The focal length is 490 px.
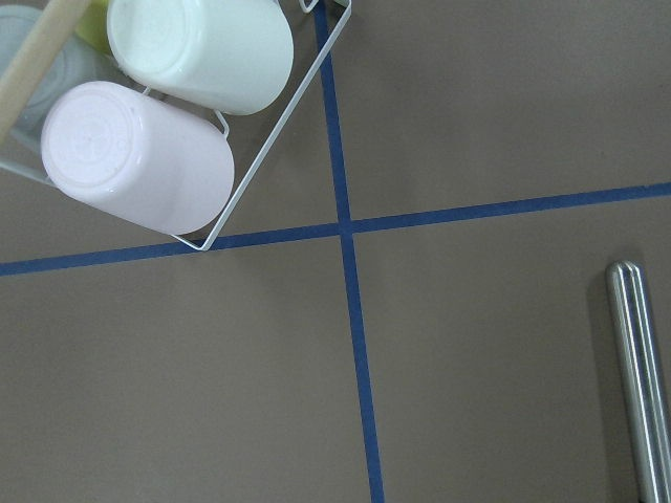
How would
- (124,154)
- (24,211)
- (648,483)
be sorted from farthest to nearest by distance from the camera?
(24,211)
(648,483)
(124,154)

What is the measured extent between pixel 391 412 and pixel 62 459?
25.7 cm

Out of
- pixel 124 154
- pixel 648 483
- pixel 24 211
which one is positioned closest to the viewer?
pixel 124 154

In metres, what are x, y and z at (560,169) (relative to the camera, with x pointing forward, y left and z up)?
(0.376, -0.173, 0.066)

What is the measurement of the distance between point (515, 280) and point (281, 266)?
18.0 cm

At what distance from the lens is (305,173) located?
38.2cm

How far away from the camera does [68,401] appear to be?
37.8cm

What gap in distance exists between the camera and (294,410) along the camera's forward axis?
37.3 centimetres

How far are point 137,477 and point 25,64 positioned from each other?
301mm

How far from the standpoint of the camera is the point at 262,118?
38.5 cm

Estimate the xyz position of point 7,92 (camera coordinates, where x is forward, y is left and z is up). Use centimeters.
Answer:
(21.5, 14.6, 7.2)

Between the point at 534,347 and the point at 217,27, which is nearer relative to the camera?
the point at 217,27

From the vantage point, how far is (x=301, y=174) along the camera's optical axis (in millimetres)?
382

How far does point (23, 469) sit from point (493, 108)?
46.2cm

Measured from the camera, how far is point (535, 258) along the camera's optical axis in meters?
0.373

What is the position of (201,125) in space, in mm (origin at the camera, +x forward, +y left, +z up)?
(276, 76, 73)

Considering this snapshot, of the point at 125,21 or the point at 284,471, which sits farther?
the point at 284,471

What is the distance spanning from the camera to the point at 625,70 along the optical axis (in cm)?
37.8

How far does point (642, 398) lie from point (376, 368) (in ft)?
0.625

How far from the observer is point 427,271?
0.375 metres

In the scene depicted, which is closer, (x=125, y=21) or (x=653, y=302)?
(x=125, y=21)

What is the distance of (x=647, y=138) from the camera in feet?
1.228

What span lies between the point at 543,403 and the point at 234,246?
26.4 centimetres
